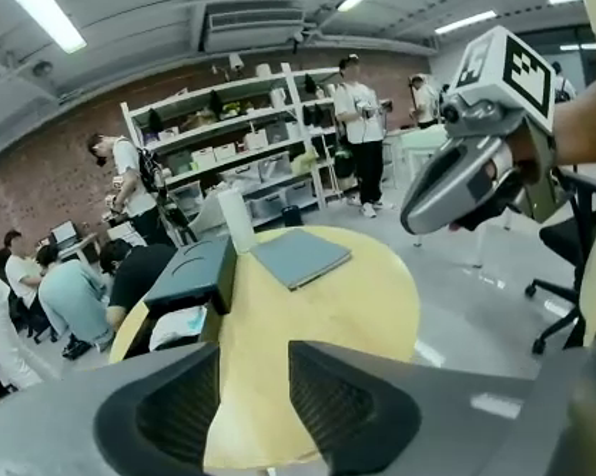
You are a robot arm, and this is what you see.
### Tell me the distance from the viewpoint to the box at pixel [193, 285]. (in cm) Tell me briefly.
34 cm.

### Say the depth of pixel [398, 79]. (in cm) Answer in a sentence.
It's 381 cm away.

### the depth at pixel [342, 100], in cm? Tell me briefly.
Looks like 203 cm.

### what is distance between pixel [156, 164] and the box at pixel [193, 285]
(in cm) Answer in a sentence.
The distance is about 169 cm.

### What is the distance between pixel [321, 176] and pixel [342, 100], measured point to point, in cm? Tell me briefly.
Approximately 112 cm.

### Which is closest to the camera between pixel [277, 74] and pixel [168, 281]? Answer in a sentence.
Pixel [168, 281] is closer.

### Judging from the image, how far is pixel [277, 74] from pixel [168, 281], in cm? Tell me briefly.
Somewhere around 274 cm.

